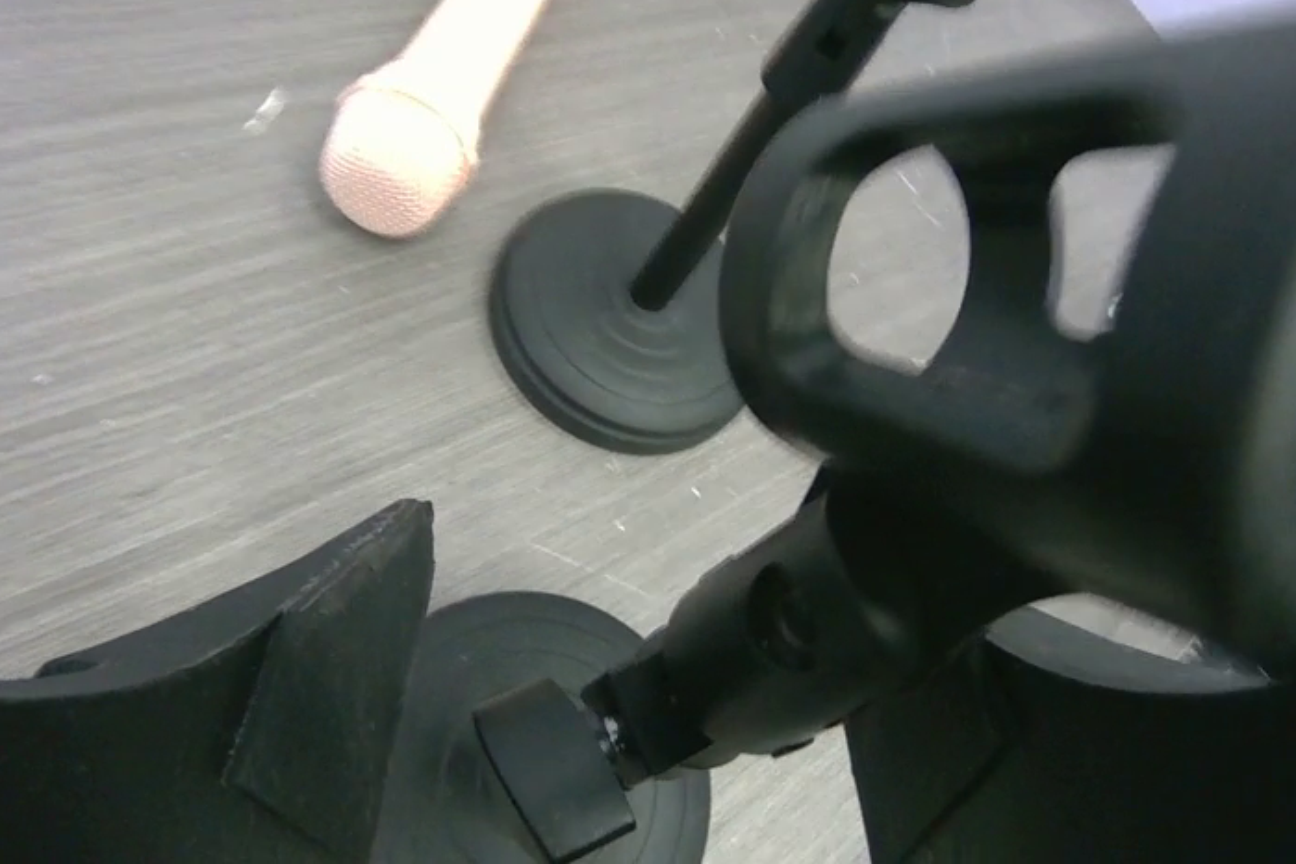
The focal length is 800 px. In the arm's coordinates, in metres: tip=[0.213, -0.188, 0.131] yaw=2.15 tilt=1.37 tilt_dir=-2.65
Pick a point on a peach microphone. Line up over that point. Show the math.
Peach microphone: at (395, 164)
Where the gripper would land: (486, 642)
Error right in the picture ≈ -0.050 m
Error up in the picture ≈ 0.144 m
Picture right, in the arm's axes = (cos(yaw), sin(yaw)) = (cos(2.15), sin(2.15)) = (-0.547, 0.837)
Picture up, in the arm's axes = (-sin(yaw), cos(yaw)) = (-0.837, -0.547)
Move = error right × picture right + error up × picture up = -0.050 × (-0.547, 0.837) + 0.144 × (-0.837, -0.547) = (-0.093, -0.121) m
New position = tip + move = (0.213, -0.188) + (-0.093, -0.121) = (0.120, -0.309) m
Length of the move = √((-0.093)² + (-0.121)²) = 0.153 m
Already lined up (within 0.02 m)? 0.153 ≥ 0.02, so no
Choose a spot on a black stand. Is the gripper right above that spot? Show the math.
Black stand: at (609, 262)
Where the gripper would land: (486, 642)
Error right in the picture ≈ 0.033 m
Error up in the picture ≈ 0.143 m
Picture right, in the arm's axes = (cos(yaw), sin(yaw)) = (cos(2.15), sin(2.15)) = (-0.547, 0.837)
Picture up, in the arm's axes = (-sin(yaw), cos(yaw)) = (-0.837, -0.547)
Move = error right × picture right + error up × picture up = 0.033 × (-0.547, 0.837) + 0.143 × (-0.837, -0.547) = (-0.138, -0.051) m
New position = tip + move = (0.213, -0.188) + (-0.138, -0.051) = (0.075, -0.239) m
Length of the move = √((-0.138)² + (-0.051)²) = 0.147 m
Lined up (within 0.02 m)? 0.147 ≥ 0.02, so no
